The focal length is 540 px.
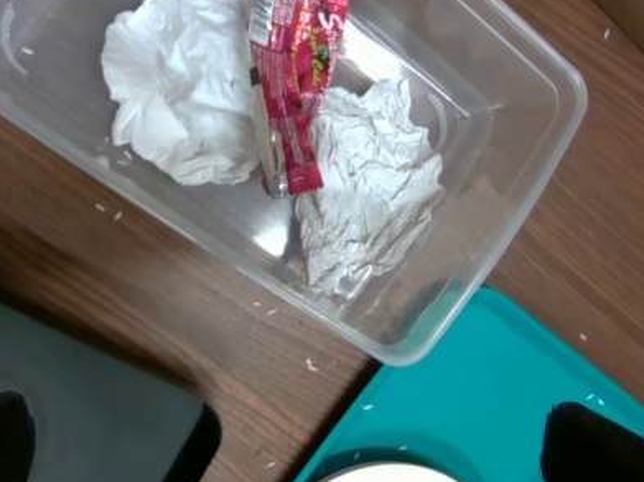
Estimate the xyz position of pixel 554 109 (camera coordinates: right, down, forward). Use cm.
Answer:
(12.9, -7.4, 30.4)

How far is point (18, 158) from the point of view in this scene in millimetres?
319

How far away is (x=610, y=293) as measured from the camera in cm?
43.9

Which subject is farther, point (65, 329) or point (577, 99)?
point (65, 329)

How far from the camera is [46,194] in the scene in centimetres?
32.5

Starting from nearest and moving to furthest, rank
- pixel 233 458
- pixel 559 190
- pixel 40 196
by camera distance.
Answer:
pixel 40 196 < pixel 233 458 < pixel 559 190

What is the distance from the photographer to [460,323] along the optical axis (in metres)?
0.40

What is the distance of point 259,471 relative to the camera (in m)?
0.38

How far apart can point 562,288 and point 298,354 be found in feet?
0.70

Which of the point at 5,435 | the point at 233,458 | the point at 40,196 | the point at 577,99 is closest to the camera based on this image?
the point at 5,435

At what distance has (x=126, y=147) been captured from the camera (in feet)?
1.07

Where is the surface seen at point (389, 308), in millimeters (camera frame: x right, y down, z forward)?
(42, 42, 340)

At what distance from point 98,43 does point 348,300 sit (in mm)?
231

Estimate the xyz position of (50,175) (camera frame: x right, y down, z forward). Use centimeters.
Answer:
(-17.1, -4.1, 32.4)

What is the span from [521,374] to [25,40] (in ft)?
1.36

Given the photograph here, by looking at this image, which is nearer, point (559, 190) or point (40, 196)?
point (40, 196)

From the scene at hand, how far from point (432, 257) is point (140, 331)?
194 millimetres

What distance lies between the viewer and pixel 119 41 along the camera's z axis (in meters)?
0.30

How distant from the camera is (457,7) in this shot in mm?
294

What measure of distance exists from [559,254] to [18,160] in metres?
0.39

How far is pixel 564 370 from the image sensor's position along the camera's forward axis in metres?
0.43

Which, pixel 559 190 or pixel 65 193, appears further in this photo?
pixel 559 190

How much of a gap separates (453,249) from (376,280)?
2.61 inches
